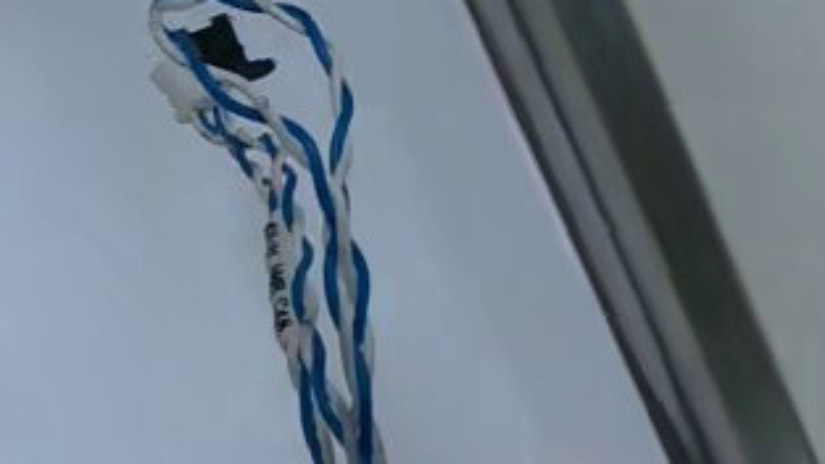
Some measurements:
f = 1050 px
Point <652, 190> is 31 mm above the tabletop.
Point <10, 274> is 0 mm above the tabletop.
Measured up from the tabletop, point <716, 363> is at 30 mm.
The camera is 220 mm above the tabletop.
